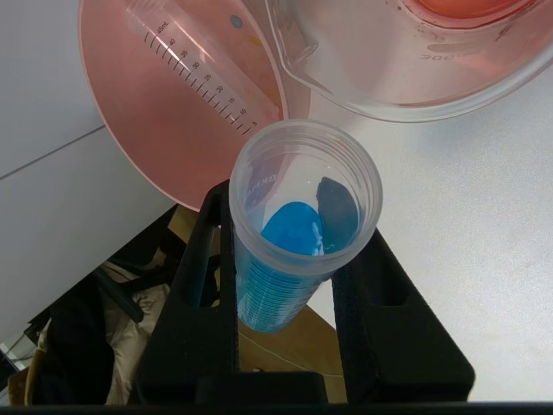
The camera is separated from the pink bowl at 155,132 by 263 mm.
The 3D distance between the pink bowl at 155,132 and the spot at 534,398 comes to 342 mm.
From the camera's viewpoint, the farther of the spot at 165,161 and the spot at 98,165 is the spot at 98,165.
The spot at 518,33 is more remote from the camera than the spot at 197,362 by 106 mm.
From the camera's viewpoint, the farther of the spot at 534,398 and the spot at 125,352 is the spot at 125,352.
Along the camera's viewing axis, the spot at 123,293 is 886 mm out.
